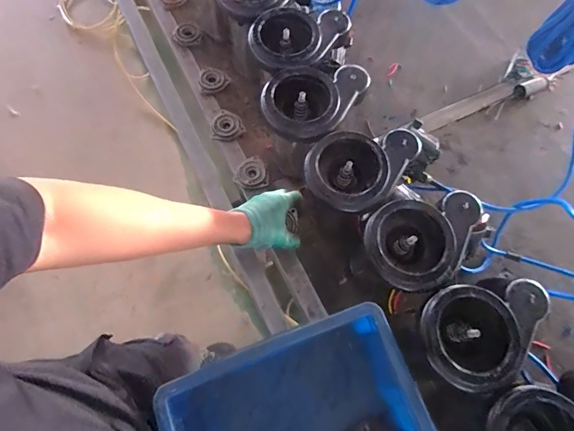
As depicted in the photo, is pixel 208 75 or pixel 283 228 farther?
pixel 208 75

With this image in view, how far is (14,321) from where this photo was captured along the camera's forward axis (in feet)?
3.886

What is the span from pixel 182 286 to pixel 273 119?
1.036 m

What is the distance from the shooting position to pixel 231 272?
51.24 inches

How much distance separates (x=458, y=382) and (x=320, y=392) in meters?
0.213

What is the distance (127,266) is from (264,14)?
3.602 ft

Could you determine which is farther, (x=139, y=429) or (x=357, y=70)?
(x=357, y=70)

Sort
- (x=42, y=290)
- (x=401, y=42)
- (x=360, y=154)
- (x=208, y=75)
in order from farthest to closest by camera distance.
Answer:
(x=42, y=290) > (x=401, y=42) > (x=208, y=75) > (x=360, y=154)

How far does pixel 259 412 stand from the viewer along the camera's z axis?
0.528m

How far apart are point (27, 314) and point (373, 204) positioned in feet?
4.225

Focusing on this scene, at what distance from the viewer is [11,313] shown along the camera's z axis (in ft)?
3.893

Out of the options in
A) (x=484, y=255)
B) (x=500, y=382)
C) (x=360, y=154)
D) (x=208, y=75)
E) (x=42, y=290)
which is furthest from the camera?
(x=42, y=290)

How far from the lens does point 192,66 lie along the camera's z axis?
2.608 ft

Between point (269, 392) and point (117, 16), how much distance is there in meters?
1.952

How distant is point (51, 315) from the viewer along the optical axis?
123.0 centimetres

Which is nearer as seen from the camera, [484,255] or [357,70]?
[357,70]

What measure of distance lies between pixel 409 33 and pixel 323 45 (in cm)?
44.0

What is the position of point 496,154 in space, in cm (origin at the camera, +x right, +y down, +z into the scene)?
(41.5, -12.1, 69.9)

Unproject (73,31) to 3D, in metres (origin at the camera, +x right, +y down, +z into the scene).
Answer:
(-1.074, -0.926, 1.777)

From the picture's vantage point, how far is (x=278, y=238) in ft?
1.747

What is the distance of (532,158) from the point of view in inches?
27.76

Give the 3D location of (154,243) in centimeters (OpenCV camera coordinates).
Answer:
(-16.0, 3.4, 42.8)

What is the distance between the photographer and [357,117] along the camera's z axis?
28.90 inches
